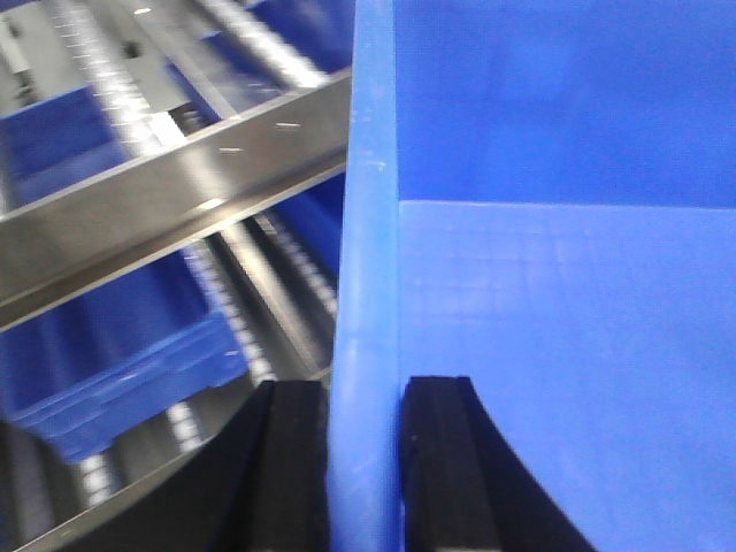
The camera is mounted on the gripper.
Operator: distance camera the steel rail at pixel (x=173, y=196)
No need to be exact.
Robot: 50 cm
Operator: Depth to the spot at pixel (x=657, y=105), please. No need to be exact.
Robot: 28 cm
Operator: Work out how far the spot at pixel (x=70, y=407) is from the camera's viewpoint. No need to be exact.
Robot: 79 cm
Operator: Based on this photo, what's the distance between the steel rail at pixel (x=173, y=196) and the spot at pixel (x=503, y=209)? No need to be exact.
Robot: 30 cm
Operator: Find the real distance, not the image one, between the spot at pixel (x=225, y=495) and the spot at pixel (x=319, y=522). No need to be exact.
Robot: 2 cm
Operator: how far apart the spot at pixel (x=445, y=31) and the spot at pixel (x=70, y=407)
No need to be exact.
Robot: 74 cm
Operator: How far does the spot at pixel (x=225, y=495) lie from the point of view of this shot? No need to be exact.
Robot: 8 cm
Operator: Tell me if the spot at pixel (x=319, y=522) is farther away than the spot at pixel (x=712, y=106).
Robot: no
